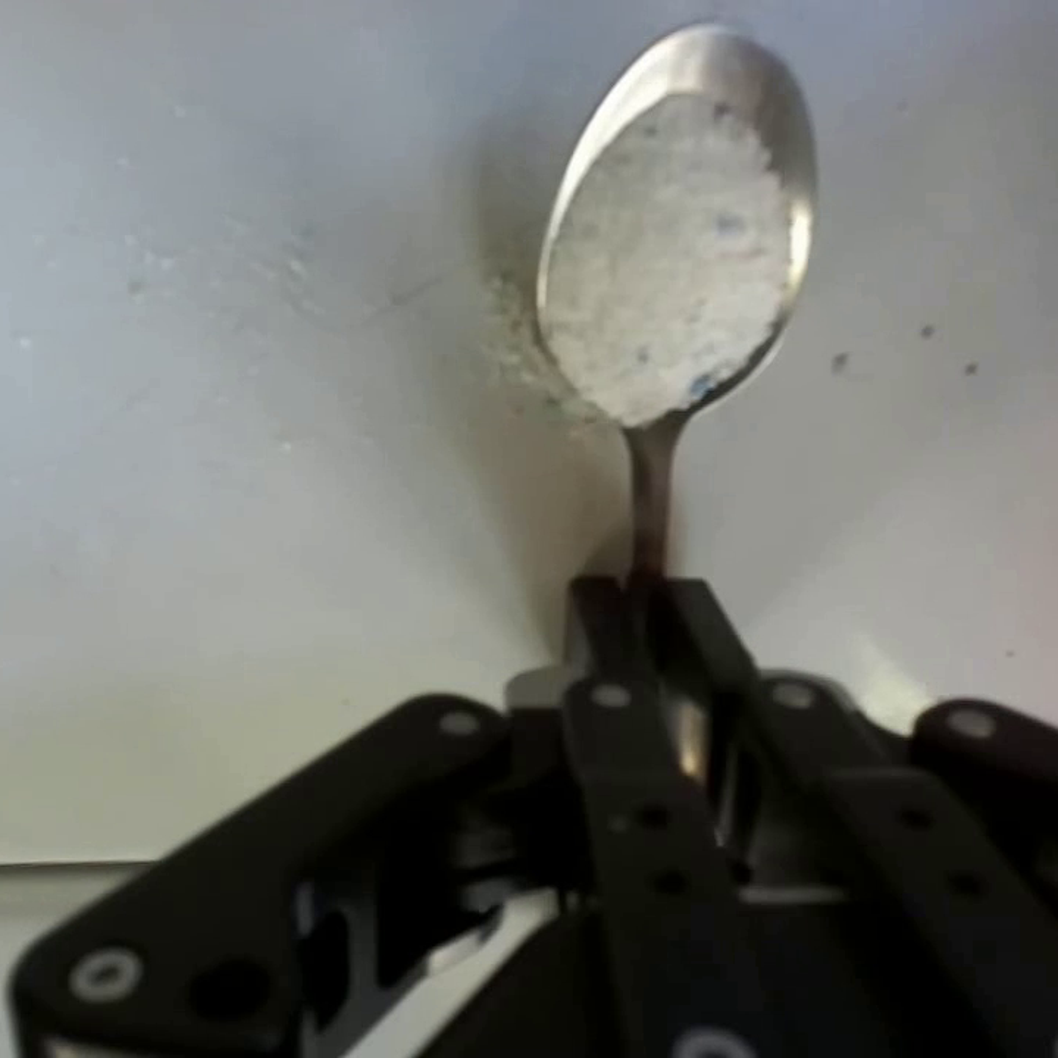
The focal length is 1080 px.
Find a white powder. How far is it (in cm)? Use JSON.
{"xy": [670, 254], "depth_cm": 15.2}
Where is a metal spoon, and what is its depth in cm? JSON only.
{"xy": [703, 60], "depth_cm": 14.3}
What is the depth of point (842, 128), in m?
0.152
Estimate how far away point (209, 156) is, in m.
0.143
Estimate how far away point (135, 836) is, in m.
0.179
